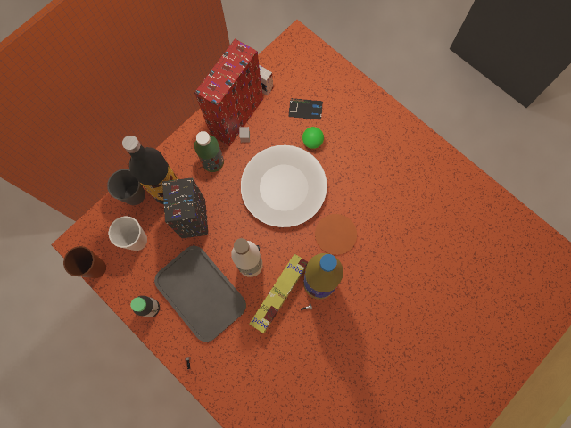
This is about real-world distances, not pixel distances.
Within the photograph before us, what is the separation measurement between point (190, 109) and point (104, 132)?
43.8cm

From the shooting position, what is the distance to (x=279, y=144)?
4.218 feet

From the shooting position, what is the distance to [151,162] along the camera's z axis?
1041 mm

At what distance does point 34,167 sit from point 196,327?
0.807m

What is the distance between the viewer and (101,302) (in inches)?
79.19

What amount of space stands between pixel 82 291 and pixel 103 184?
449 mm

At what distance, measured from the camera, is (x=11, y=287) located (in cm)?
203.1

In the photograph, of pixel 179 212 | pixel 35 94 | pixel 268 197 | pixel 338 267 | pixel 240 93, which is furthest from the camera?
pixel 35 94

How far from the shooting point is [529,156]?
2.151m

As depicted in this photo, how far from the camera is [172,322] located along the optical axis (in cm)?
117.3

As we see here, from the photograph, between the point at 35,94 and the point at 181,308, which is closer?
the point at 181,308

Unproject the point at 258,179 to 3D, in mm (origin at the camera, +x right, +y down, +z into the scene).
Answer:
(-68, -86, 1255)

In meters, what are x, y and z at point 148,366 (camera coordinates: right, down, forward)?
(-0.531, 0.594, 1.945)

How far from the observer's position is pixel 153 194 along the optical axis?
3.860 feet

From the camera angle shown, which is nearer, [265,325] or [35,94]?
[265,325]

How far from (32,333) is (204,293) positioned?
3.840ft

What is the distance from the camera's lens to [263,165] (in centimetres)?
126.1
